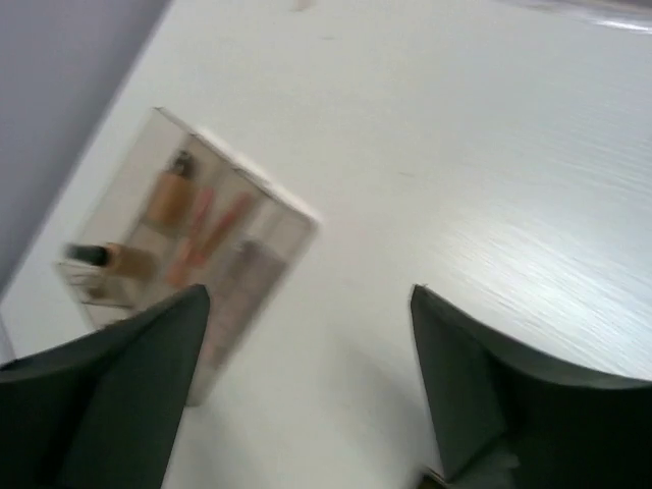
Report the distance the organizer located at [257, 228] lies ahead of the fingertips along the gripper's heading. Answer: 7.8 in
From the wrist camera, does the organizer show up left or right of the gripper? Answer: left
